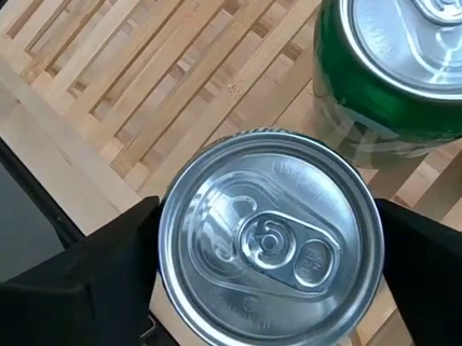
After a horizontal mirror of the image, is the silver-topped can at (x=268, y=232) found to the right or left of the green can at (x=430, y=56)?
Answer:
right
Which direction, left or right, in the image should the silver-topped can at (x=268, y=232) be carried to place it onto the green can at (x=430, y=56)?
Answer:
right
